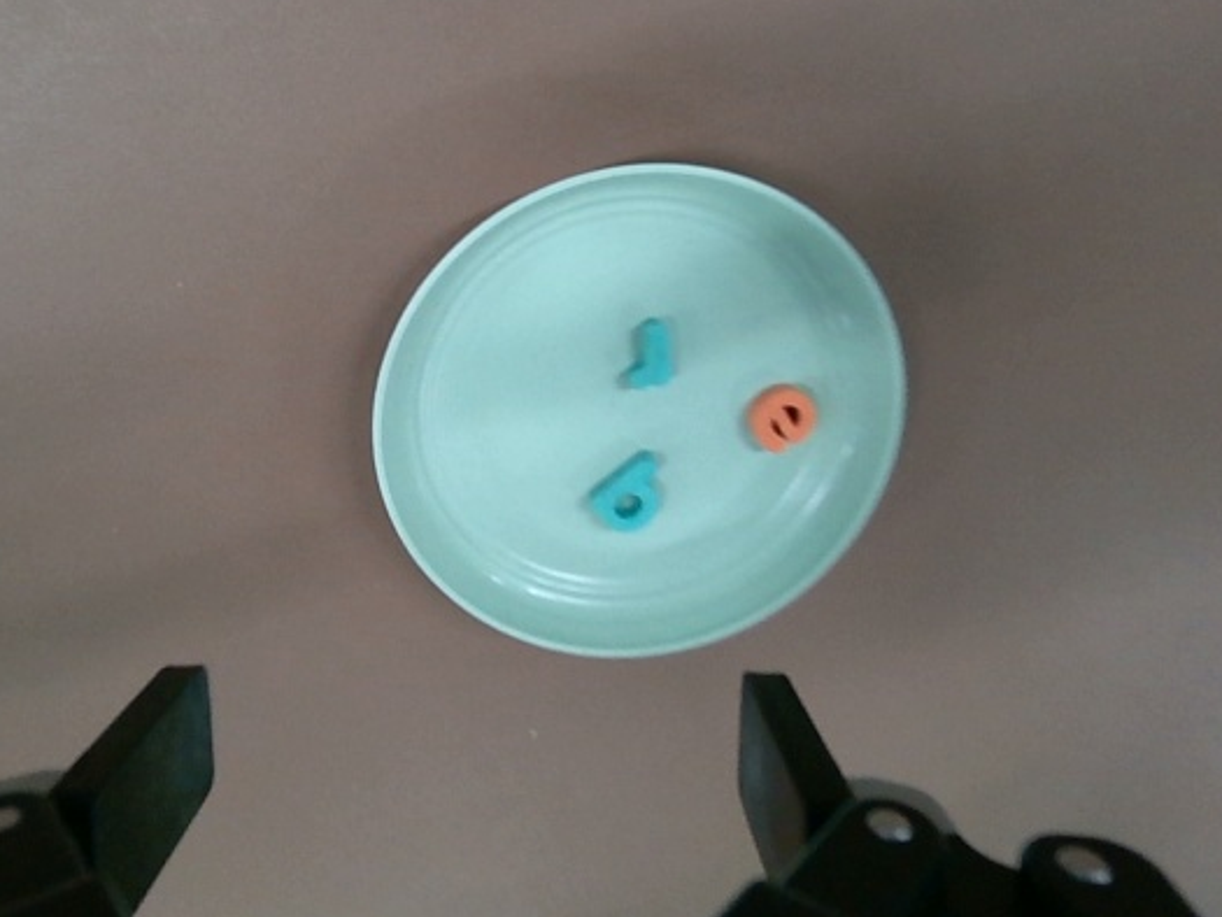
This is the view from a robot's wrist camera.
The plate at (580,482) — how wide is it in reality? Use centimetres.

Approx. 19.7 centimetres

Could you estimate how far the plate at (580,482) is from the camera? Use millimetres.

Approx. 360 millimetres

